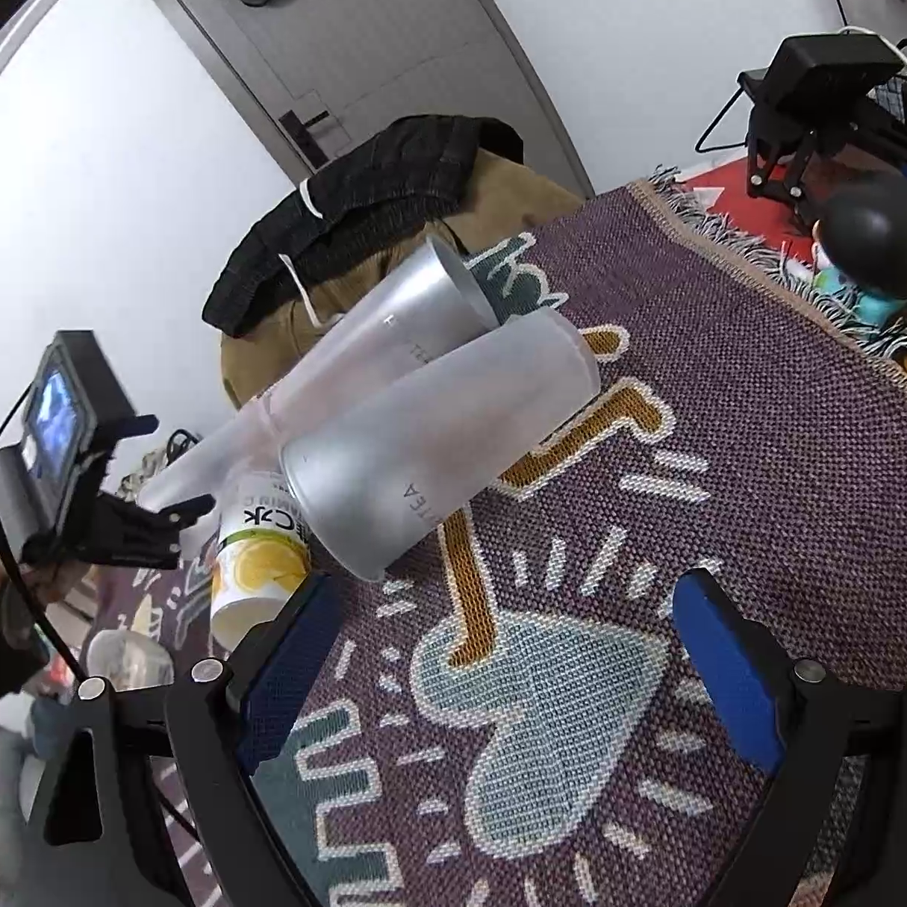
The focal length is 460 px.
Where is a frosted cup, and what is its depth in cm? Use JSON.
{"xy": [385, 470], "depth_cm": 19.8}
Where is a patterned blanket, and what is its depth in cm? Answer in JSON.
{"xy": [509, 730], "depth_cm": 15.9}
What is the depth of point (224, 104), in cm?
95.5
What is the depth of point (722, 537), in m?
0.168
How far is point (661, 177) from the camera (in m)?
0.318
